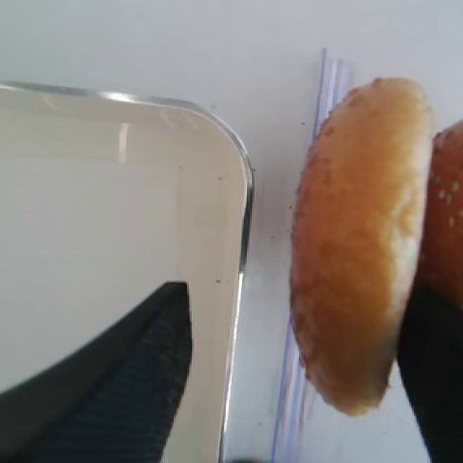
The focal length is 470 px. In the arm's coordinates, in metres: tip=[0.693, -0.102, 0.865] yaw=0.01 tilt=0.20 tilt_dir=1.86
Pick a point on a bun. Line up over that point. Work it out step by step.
Bun: at (357, 231)
Going straight down, the gripper lands at: (295, 313)
Offset right in the image ≈ 0.013 m
Offset up in the image ≈ 0.027 m
Image right, in the arm's axes = (cos(yaw), sin(yaw)) = (cos(0.01), sin(0.01)) = (1.000, 0.010)
Image up, in the arm's axes = (-sin(yaw), cos(yaw)) = (-0.010, 1.000)
Move = offset right × image right + offset up × image up = 0.013 × (1.000, 0.010) + 0.027 × (-0.010, 1.000) = (0.013, 0.027) m
Goal = tip + move = (0.693, -0.102) + (0.013, 0.027) = (0.706, -0.075) m
Distance to move = √(0.013² + 0.027²) = 0.030 m
Lined up to begin with (within 0.02 m)? 0.030 ≥ 0.02, so no
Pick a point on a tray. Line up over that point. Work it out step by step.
Tray: at (119, 193)
Going straight down, the gripper lands at: (295, 313)
Offset right in the image ≈ -0.075 m
Offset up in the image ≈ 0.021 m
Image right, in the arm's axes = (cos(yaw), sin(yaw)) = (cos(0.01), sin(0.01)) = (1.000, 0.010)
Image up, in the arm's axes = (-sin(yaw), cos(yaw)) = (-0.010, 1.000)
Move = offset right × image right + offset up × image up = -0.075 × (1.000, 0.010) + 0.021 × (-0.010, 1.000) = (-0.075, 0.020) m
Goal = tip + move = (0.693, -0.102) + (-0.075, 0.020) = (0.618, -0.082) m
Distance to move = √((-0.075)² + 0.020²) = 0.078 m
Lined up to begin with (within 0.02 m)? 0.078 ≥ 0.02, so no
